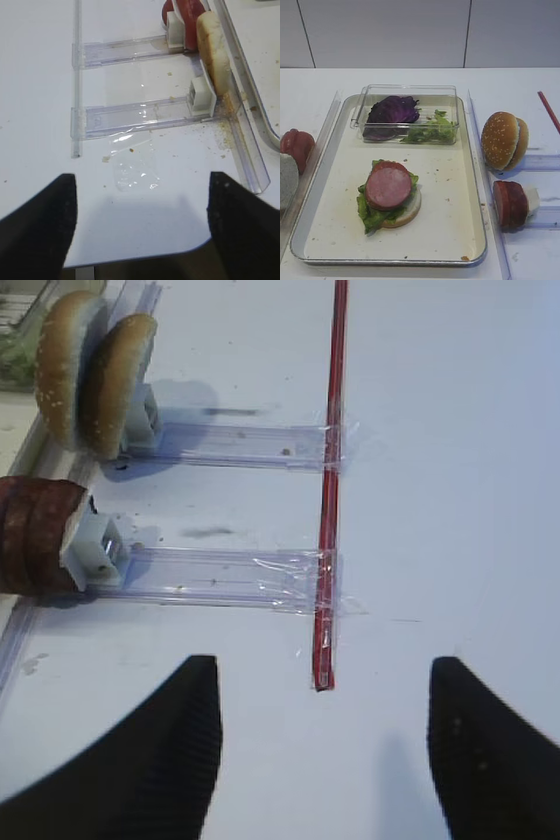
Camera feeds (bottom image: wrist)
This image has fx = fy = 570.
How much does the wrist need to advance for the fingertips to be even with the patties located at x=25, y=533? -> The patties located at x=25, y=533 is 0.166 m ahead.
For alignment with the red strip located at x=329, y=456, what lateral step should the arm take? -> About 0.005 m to the right, I think.
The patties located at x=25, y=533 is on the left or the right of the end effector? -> My answer: left.
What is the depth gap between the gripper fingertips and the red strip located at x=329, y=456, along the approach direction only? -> About 0.292 m, forward only.
